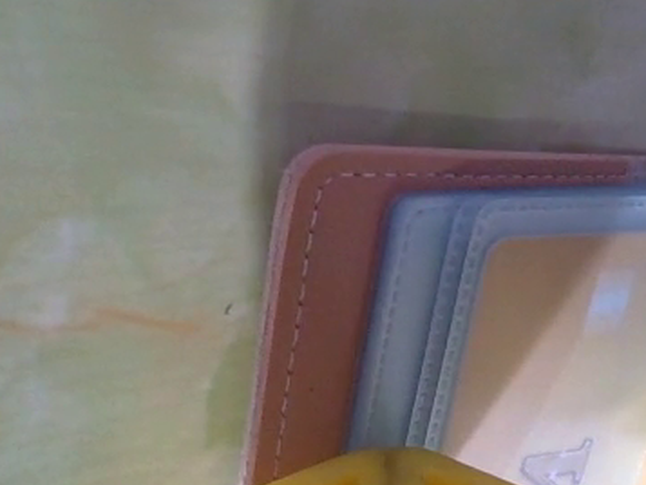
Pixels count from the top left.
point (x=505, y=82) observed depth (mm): 93
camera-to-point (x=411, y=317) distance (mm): 87
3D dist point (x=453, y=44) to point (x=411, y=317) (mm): 34
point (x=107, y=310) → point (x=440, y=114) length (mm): 46
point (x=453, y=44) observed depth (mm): 86
